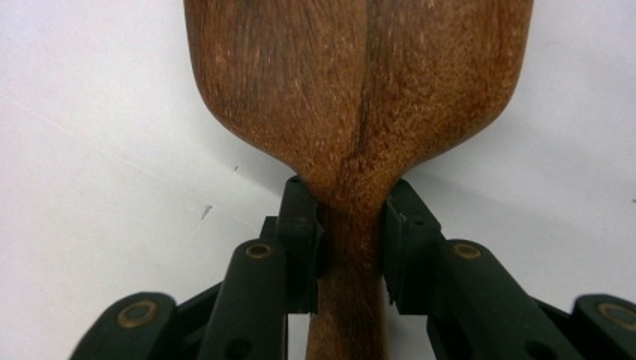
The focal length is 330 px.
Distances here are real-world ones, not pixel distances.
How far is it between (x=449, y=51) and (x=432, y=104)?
0.034ft

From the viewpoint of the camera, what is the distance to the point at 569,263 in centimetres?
10.7

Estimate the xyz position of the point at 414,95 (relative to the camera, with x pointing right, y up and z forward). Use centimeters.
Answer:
(2.0, 1.7, 6.6)

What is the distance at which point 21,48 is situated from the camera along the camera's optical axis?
0.12m

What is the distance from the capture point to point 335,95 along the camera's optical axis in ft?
0.22

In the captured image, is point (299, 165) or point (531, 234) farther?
point (531, 234)

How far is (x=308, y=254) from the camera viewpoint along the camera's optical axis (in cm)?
6.7

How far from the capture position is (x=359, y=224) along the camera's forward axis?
0.07 meters

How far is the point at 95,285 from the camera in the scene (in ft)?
0.40

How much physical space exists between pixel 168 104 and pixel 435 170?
3.79 inches

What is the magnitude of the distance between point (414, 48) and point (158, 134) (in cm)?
9.4

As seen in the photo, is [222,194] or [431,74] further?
[222,194]

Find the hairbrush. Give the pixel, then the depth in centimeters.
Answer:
[360, 90], 6.5 centimeters

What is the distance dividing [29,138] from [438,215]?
15.2 centimetres

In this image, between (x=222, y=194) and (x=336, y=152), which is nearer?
(x=336, y=152)

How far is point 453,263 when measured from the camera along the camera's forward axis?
61mm

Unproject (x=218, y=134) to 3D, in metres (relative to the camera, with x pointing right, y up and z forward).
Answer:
(-0.035, 0.016, 0.115)

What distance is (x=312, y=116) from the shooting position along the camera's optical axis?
6.8 centimetres
